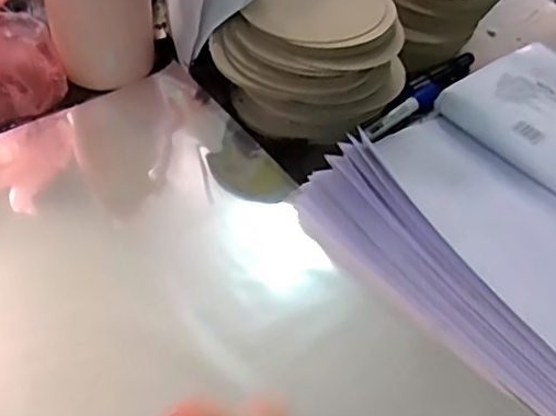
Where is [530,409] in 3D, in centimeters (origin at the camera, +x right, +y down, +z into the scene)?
(17.7, 14.2, 44.7)

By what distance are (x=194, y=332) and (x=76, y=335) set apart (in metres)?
0.09

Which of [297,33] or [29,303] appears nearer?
[29,303]

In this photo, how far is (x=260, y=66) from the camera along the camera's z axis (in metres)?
0.56

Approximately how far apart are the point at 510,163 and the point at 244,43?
27.3 cm

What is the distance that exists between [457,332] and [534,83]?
310mm

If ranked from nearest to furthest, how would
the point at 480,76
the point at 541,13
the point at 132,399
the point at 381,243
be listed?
the point at 132,399, the point at 381,243, the point at 480,76, the point at 541,13

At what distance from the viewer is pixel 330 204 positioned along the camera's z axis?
520 mm

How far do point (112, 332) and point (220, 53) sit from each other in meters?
0.26

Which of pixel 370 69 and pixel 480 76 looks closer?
pixel 370 69

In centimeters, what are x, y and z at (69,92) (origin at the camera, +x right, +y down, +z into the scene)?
(-20.5, -11.4, 62.2)

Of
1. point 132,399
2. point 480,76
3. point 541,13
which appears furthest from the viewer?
point 541,13

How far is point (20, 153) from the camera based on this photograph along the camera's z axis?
60.8cm

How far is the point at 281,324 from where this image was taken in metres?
0.50

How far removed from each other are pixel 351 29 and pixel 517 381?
0.32 metres

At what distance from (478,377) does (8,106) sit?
0.47 m

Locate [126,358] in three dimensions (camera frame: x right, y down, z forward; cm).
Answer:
(-11.0, 10.9, 45.7)

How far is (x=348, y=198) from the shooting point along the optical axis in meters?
0.51

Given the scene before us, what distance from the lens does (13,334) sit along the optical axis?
1.478 ft

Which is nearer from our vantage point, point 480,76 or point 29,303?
point 29,303

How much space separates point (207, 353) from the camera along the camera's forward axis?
1.587ft

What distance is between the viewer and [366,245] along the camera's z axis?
507 millimetres

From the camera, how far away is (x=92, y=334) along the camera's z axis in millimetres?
464
